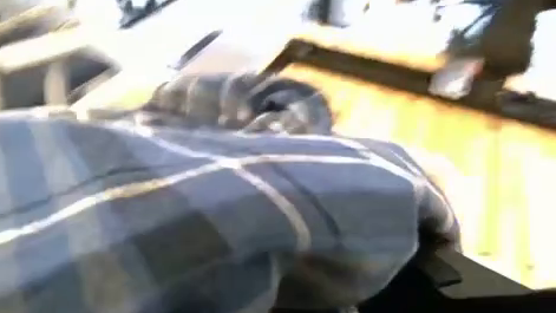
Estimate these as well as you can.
[INFO] camera-to-surface at (470, 183) distance: 57.2 cm
[INFO] greater camera distance (the surface at (529, 100), the surface at (368, 44)): the surface at (368, 44)
[INFO] the surface at (531, 227) depth value: 51.9 cm
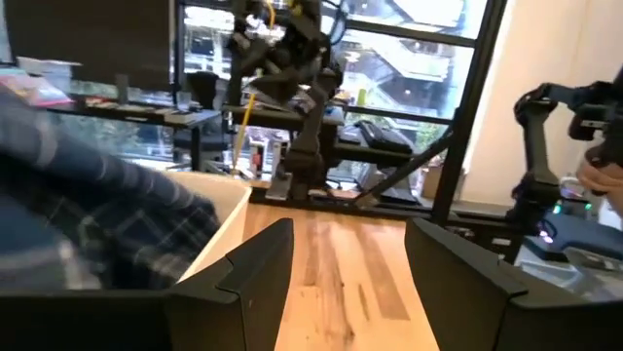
[INFO] camera-to-surface at (516, 295) distance: 5.5 cm
[INFO] greater camera distance (the surface at (333, 328), the surface at (248, 113)): the surface at (248, 113)
[INFO] the surface at (113, 109) depth value: 202.4 cm
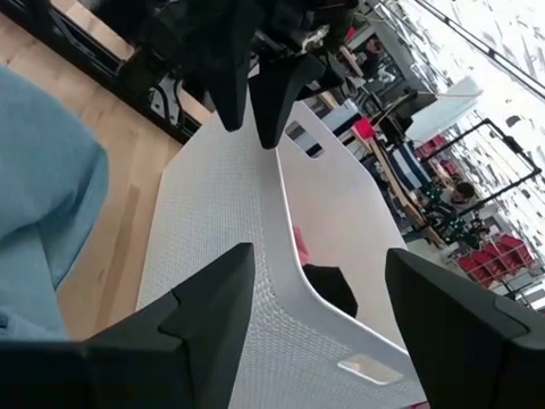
[INFO] camera-to-surface at (403, 272) distance: 9.2 cm
[INFO] greater camera distance (the surface at (237, 250), the surface at (112, 285)): the surface at (112, 285)
[INFO] the surface at (11, 138) depth value: 30.2 cm
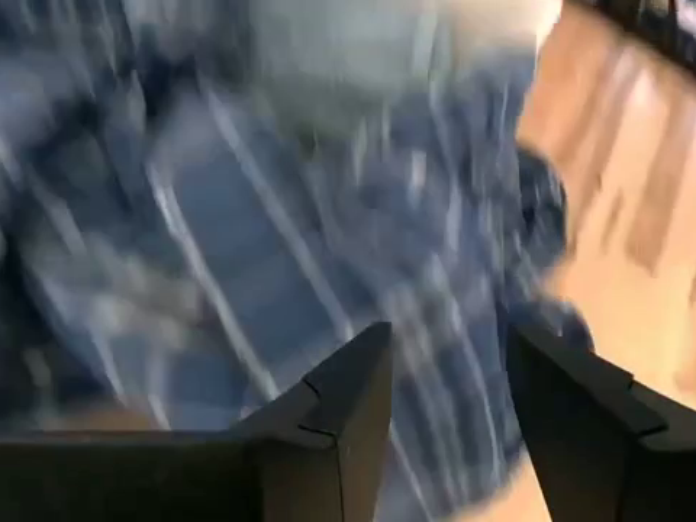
[INFO] camera-to-surface at (570, 73) distance: 58.8 cm
[INFO] greater camera distance (the surface at (541, 387), the surface at (593, 115)): the surface at (593, 115)
[INFO] the surface at (558, 167) depth value: 51.4 cm
